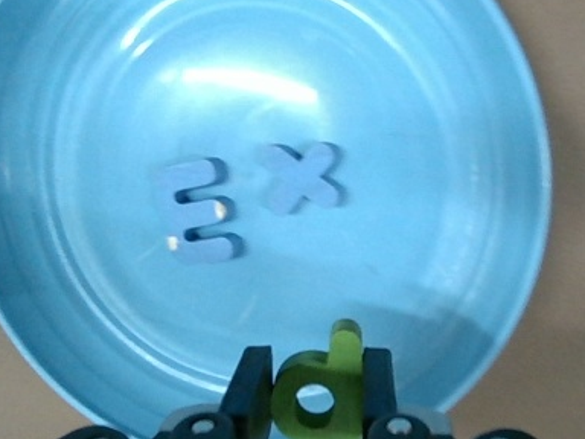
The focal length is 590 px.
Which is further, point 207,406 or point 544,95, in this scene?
point 544,95

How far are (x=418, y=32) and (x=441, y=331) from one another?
9.8 centimetres

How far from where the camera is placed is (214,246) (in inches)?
8.40

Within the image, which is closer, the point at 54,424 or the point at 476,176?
the point at 476,176

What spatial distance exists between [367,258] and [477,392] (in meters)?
0.065

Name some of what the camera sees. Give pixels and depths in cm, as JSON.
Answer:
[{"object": "blue plate", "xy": [60, 22], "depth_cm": 20.6}]

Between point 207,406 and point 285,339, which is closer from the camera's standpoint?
point 207,406

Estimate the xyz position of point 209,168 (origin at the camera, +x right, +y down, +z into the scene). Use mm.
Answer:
(-28, -18, 207)

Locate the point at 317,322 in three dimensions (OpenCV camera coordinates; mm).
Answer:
(9, 36, 214)

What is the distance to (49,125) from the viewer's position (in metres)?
0.219

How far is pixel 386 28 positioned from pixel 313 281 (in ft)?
0.296

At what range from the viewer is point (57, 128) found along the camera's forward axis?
21.9 cm

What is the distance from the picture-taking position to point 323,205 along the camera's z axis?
20.3 centimetres

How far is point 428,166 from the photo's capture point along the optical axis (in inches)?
7.56

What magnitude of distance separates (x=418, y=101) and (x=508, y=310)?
0.072m

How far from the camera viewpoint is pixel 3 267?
0.223 meters

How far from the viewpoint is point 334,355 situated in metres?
0.149

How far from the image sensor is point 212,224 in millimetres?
216
